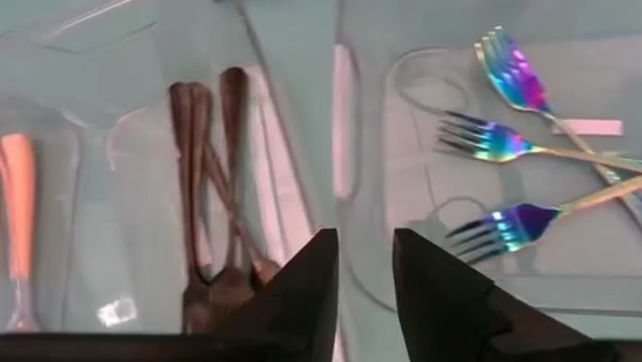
depth check: point 158,159 beyond point 600,125? Reply YES or NO.
Answer: YES
Which is the far one, point 151,268 or point 551,283?
Answer: Point 151,268, by depth.
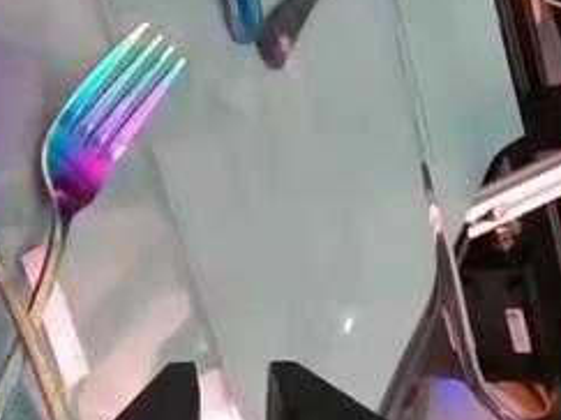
depth check: point 520,331 beyond point 185,225? Reply YES or NO.
Answer: YES
Which is the far one, point 54,35 or point 400,347?
Answer: Point 400,347, by depth.
